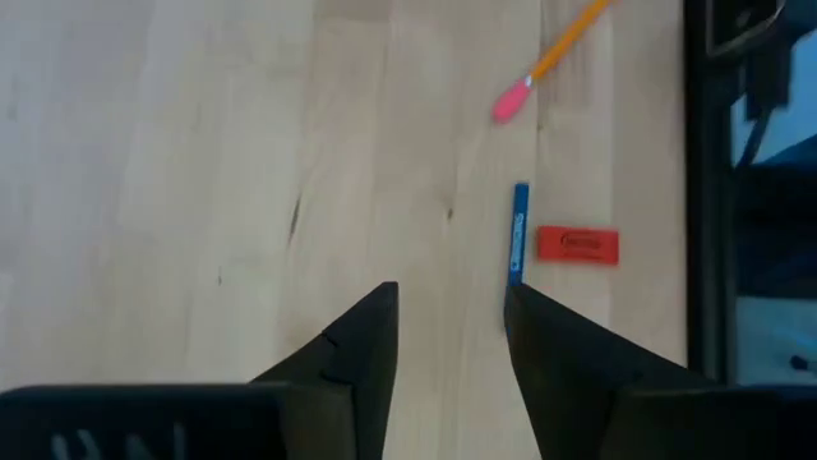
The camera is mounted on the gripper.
Which way should the wrist camera pan, left or right, to bring the flat red eraser to the middle of the image? Answer in JSON.
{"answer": "right"}
Would the flat red eraser appear on the right or left if this photo were shown mirrored? Answer in JSON.
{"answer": "left"}
